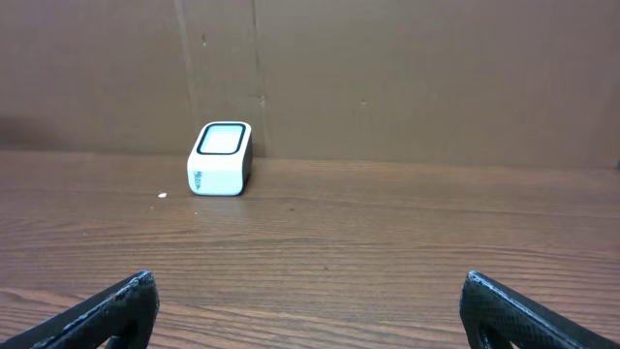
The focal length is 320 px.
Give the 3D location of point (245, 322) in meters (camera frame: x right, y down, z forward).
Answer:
(-0.058, 0.141, 0.296)

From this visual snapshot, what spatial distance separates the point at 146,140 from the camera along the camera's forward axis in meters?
0.682

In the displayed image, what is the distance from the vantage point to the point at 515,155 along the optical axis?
584 mm

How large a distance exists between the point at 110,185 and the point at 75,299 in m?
0.276

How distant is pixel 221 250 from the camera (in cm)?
39.1

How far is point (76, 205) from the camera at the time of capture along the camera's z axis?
0.498m

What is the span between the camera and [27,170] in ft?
2.050

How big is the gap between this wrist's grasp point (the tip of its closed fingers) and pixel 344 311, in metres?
0.234

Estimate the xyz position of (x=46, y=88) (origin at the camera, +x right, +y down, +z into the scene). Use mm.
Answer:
(-557, -180, 663)

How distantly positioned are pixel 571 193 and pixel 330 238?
1.319ft

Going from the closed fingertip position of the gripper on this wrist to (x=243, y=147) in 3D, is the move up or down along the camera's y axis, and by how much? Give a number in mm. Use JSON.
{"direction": "up", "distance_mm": 76}

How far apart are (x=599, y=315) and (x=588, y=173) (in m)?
0.378

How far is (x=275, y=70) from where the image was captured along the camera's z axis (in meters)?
0.581

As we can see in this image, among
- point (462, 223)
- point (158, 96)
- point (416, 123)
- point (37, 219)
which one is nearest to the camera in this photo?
point (462, 223)

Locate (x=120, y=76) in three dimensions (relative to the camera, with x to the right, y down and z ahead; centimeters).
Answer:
(-37.6, -19.6, 62.7)

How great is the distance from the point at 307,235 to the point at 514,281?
239 millimetres

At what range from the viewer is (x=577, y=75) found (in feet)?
1.686

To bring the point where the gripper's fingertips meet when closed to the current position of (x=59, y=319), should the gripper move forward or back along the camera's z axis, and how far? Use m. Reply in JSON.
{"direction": "back", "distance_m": 0.031}

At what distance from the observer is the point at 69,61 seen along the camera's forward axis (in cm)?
63.0

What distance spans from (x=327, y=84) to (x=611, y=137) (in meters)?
0.507

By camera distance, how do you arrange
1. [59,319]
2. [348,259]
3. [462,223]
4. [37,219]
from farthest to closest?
[37,219] > [462,223] > [348,259] > [59,319]

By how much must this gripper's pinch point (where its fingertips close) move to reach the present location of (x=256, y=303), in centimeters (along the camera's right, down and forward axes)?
(-5.1, 9.7, 22.1)

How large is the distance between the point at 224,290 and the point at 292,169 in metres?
0.304

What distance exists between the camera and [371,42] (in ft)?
1.768

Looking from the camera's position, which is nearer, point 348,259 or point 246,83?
point 348,259

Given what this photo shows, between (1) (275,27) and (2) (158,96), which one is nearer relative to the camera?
(1) (275,27)
